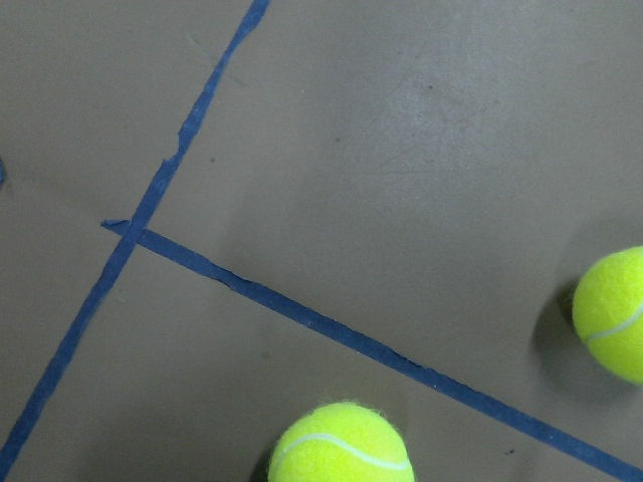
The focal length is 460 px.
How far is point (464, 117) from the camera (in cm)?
28.1
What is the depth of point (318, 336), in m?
0.263
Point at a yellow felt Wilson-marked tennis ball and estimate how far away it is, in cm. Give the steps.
Position in the image: (343, 442)
Edge pixels: (278, 441), (403, 441)
Apparent size = 403 - 278 = 125 px
Physical size ≈ 5.8 cm
Depth = focal length × physical size / apparent size = 460 × 5.8 / 125 = 21.3 cm
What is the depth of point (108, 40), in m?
0.282
